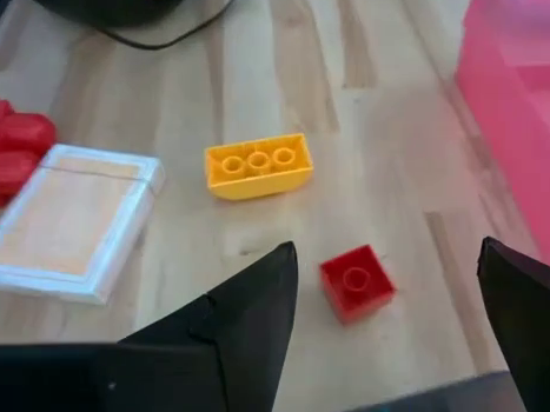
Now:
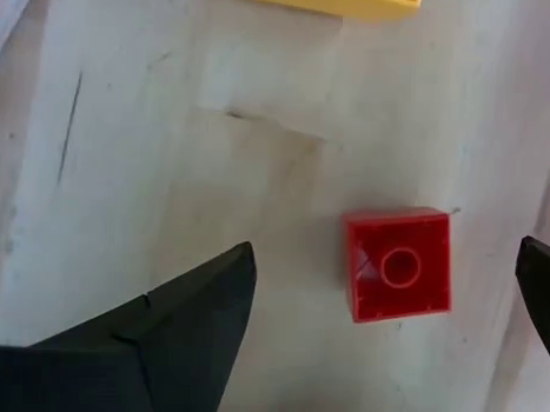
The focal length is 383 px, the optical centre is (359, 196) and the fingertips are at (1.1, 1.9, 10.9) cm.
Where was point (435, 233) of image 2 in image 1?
[366, 254]
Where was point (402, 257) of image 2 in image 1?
[354, 273]
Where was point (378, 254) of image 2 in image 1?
[339, 276]
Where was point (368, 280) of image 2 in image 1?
[339, 290]
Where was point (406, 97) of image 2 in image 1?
[328, 211]
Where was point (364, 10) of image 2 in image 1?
[289, 181]
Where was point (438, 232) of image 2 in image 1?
[368, 253]
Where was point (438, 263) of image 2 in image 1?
[376, 268]
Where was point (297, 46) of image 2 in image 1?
[265, 212]
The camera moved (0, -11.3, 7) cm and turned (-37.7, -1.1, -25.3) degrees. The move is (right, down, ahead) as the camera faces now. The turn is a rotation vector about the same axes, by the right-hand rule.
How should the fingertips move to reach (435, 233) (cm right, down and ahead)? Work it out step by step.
Same point in image 1: (366, 254)
Lens distortion: small
Without the rotation = (366, 254) rotated by (37.7, 1.1, 25.3) degrees = (408, -9)
Shift in y = -9 − 233 = -242 px
Pixels from centre = -9 − 196 = -205 px
Depth = (focal length × move down − pixels from centre × move ahead) ÷ shift = (383 × (-11.3) − (-205) × 7) ÷ (-242) = (-4327.9 − (-1435)) ÷ (-242) = -2892.9 ÷ (-242) = 12.0 cm
Right of the camera = (x − centre x) × depth ÷ focal length = (435 − 359) × 12.0 ÷ 383 = 2.4 cm
Down from the camera = (y − centre y) × depth ÷ focal length = (233 − 196) × 12.0 ÷ 383 = 1.2 cm
From the fingertips = (right, down, depth) − fingertips = (2.4, 1.2, 12.0) − (1.1, 1.9, 10.9) = (1.3, -0.7, 1.1) cm
Would the fingertips close on that exact spot? maybe
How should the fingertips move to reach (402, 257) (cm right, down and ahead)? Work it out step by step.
Same point in image 1: (354, 273)
Lens distortion: small
Without the rotation = (354, 273) rotated by (37.7, 1.1, 25.3) degrees = (386, 7)
Shift in y = 7 − 257 = -250 px
Pixels from centre = 7 − 196 = -189 px
Depth = (focal length × move down − pixels from centre × move ahead) ÷ shift = (383 × (-11.3) − (-189) × 7) ÷ (-250) = (-4327.9 − (-1323)) ÷ (-250) = -3004.9 ÷ (-250) = 12.0 cm
Right of the camera = (x − centre x) × depth ÷ focal length = (402 − 359) × 12.0 ÷ 383 = 1.3 cm
Down from the camera = (y − centre y) × depth ÷ focal length = (257 − 196) × 12.0 ÷ 383 = 1.9 cm
From the fingertips = (right, down, depth) − fingertips = (1.3, 1.9, 12.0) − (1.1, 1.9, 10.9) = (0.2, 0.0, 1.1) cm
Would the fingertips close on that exact spot? maybe
